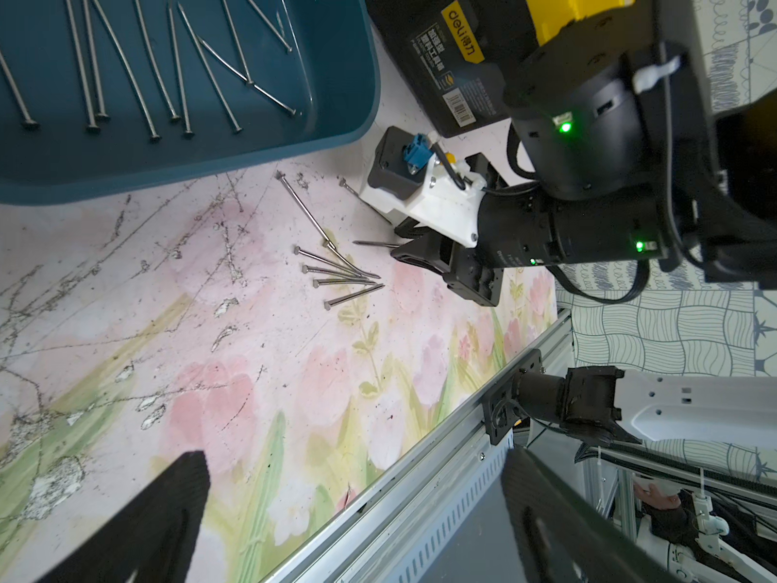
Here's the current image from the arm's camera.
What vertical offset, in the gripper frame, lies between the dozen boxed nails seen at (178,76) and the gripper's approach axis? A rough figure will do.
Up: 0.10 meters.
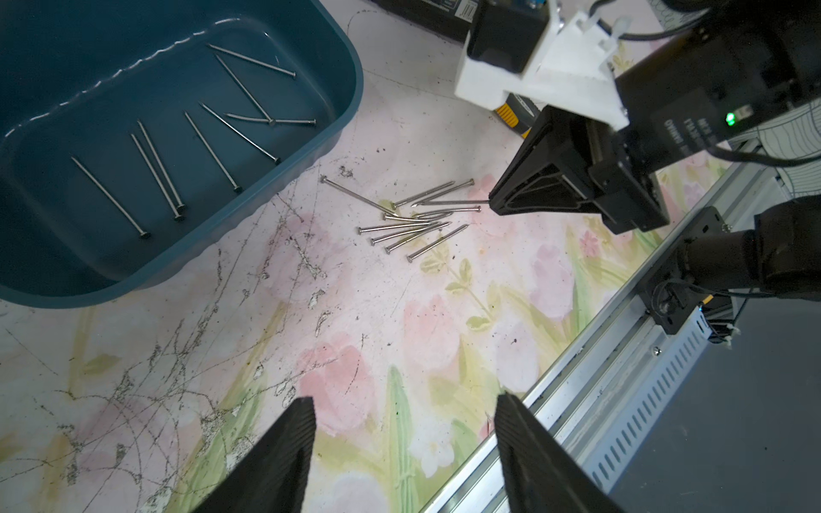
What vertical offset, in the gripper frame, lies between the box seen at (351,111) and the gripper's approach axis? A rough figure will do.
Up: 0.08 meters.
